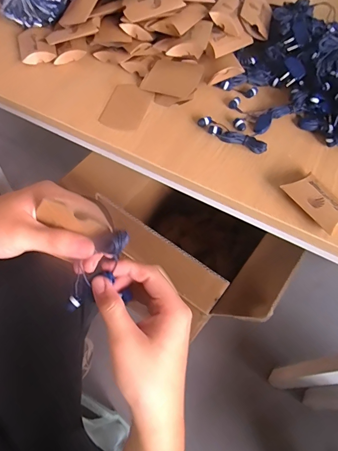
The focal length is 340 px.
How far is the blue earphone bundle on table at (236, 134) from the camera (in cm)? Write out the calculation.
Edge pixels: (197, 120), (267, 145)
Physical size: about 9.6 cm
Apparent size = sqrt((267 - 197)^2 + (145 - 120)^2) = 74 px
Distance = focal length * physical size / apparent size = 340 * 9.6 / 74 = 44.1 cm
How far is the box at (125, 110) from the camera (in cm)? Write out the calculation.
Edge pixels: (136, 85), (113, 129)
Physical size: about 6.9 cm
Apparent size = sqrt((136 - 113)^2 + (129 - 85)^2) = 50 px
Distance = focal length * physical size / apparent size = 340 * 6.9 / 50 = 46.9 cm
